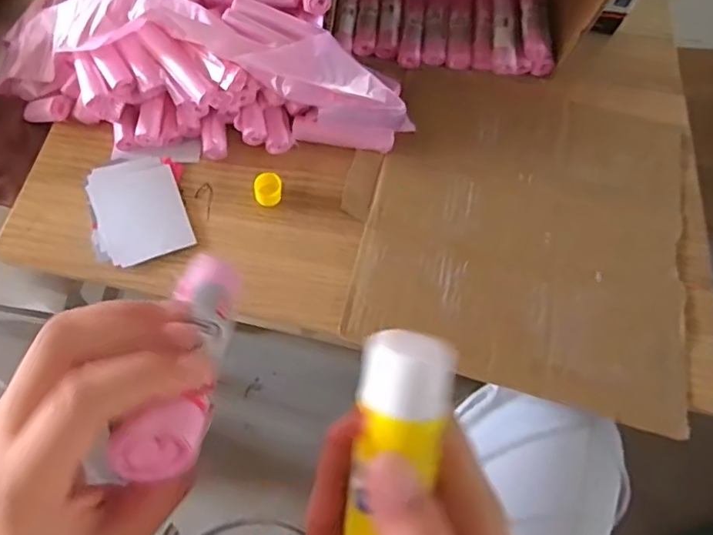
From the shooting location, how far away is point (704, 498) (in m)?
1.055

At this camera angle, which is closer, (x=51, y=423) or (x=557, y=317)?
(x=51, y=423)

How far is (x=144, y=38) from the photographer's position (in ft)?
1.974

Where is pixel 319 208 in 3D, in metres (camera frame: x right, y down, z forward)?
(-0.045, -0.069, 0.652)

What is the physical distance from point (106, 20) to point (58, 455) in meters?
0.593

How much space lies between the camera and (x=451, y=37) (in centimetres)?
74.4

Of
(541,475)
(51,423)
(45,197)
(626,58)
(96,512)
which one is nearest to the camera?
(51,423)

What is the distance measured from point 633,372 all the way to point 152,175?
54.2 cm

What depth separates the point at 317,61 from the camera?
0.612 meters

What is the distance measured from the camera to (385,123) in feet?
2.227

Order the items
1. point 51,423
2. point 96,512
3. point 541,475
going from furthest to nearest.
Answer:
point 541,475 > point 96,512 > point 51,423

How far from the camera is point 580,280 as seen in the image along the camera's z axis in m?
0.651

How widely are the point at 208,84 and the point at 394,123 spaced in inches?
8.89

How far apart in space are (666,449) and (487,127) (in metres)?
0.714

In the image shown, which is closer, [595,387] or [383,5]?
[595,387]

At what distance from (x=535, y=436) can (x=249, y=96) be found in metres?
0.462

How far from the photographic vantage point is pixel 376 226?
2.135 ft

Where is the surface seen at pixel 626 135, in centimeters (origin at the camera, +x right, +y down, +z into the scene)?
(32.7, -17.0, 75.0)

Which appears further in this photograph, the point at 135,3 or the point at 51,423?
the point at 135,3

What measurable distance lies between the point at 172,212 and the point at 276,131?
0.511 feet

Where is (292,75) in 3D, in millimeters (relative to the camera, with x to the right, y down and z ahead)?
(-70, -210, 593)

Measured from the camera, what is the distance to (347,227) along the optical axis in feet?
2.126

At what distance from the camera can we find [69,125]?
0.657 meters
